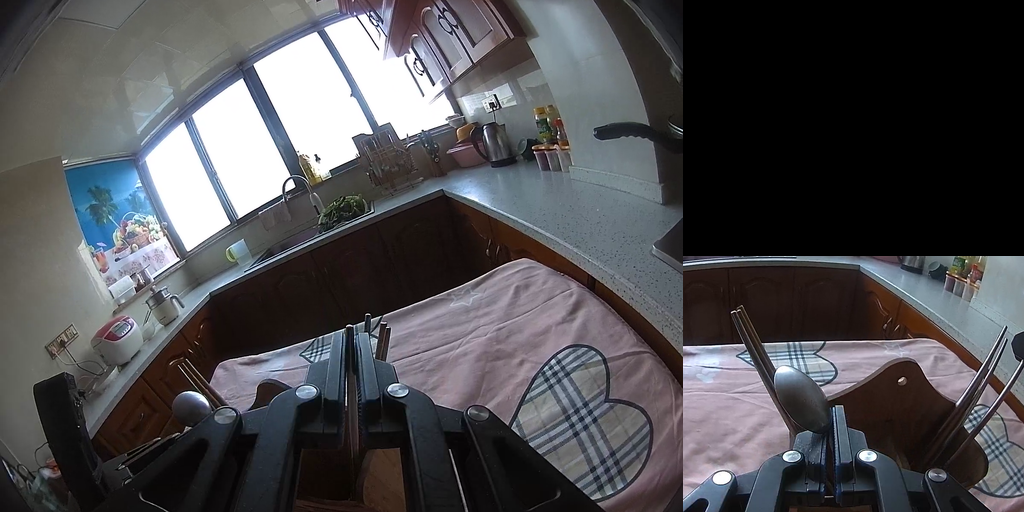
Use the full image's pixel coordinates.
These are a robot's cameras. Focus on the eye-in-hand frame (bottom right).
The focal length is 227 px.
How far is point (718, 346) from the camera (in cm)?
44.6
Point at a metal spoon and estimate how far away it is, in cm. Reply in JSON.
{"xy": [802, 398], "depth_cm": 8.8}
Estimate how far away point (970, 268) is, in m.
0.960
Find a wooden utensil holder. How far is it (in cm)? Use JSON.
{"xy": [890, 404], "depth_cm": 15.2}
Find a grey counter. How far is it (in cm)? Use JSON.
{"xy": [911, 286], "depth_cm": 90.5}
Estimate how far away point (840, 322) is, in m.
1.349
